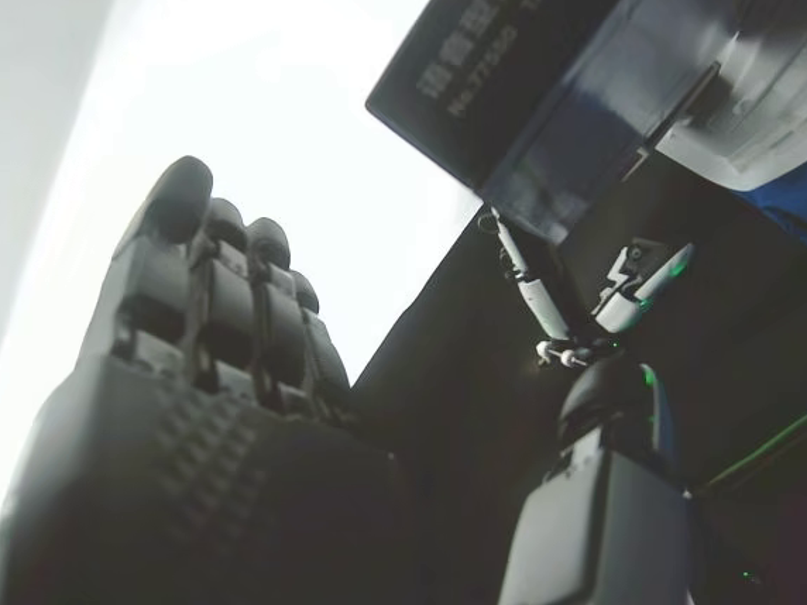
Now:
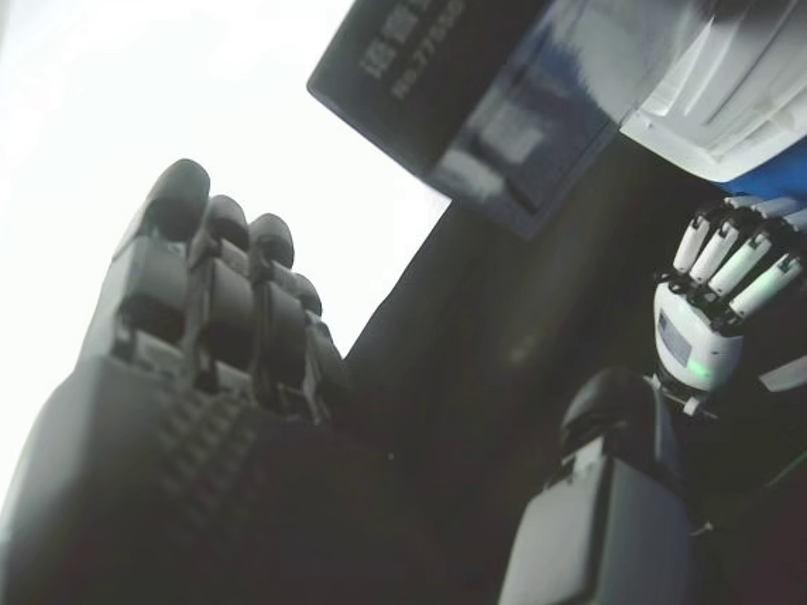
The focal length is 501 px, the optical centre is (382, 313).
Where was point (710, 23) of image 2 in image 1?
[734, 38]
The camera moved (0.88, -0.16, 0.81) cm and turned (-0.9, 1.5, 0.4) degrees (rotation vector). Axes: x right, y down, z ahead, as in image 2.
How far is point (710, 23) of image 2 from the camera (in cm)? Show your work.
Match in image 1: (734, 38)
Lens distortion: too large to triangulate
Depth by eye ~ 20.4 cm
